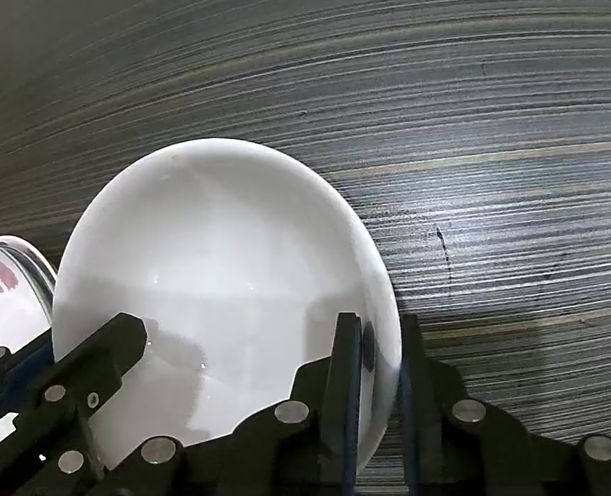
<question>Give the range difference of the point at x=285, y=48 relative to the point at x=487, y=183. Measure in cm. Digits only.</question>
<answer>3.7</answer>
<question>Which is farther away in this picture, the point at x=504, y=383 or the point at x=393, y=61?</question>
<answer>point at x=393, y=61</answer>
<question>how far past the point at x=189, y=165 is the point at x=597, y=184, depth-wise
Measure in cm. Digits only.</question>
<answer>3.1</answer>
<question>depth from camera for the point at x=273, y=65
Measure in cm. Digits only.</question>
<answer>21.0</answer>
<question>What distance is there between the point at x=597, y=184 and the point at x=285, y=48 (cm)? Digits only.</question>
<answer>16.8</answer>
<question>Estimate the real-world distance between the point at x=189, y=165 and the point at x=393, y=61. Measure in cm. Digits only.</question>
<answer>12.0</answer>
